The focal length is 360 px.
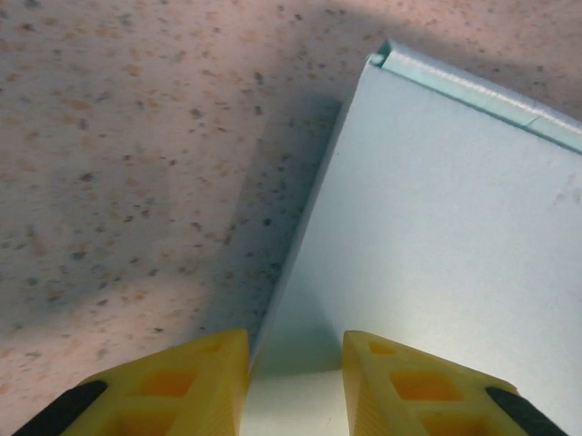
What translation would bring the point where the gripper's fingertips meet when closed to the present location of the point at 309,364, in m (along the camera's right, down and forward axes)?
(0.004, 0.008, 0.007)

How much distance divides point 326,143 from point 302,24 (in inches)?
1.81

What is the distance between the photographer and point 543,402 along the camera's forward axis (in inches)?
4.30

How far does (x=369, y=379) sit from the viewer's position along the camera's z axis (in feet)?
0.214

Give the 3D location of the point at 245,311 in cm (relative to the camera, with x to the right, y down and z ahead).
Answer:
(-1.6, 3.4, 12.8)

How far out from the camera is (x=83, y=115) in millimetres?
105

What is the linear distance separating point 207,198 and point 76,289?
0.158ft

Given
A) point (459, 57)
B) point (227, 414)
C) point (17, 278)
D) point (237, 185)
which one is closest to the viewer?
point (227, 414)

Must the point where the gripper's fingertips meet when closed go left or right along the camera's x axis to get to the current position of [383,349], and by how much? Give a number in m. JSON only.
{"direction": "right", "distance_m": 0.019}

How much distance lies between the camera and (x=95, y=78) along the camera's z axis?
10.6 cm

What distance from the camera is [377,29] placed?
0.148 m

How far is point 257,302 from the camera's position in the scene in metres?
0.130

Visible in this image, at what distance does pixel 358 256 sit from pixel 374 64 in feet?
0.195

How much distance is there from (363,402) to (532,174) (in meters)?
0.091

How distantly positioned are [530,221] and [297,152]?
82mm

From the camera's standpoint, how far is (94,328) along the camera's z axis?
108mm

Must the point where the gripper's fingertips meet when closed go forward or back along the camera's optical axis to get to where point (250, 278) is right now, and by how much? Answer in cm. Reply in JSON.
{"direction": "forward", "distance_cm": 3.6}

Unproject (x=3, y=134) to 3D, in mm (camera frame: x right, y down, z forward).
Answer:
(-79, -23, 97)

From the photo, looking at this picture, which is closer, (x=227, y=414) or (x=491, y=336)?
(x=227, y=414)

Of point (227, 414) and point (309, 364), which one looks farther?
point (309, 364)

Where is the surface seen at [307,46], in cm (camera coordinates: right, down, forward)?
(0.6, -6.5, 13.5)

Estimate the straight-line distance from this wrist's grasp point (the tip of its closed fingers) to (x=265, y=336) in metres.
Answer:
0.012

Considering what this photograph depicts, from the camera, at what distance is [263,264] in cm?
13.1

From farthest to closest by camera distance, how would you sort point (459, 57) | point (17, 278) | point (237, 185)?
point (459, 57) > point (237, 185) > point (17, 278)

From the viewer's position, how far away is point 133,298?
0.112 meters

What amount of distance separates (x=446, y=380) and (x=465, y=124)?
0.257ft

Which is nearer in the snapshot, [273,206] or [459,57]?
[273,206]
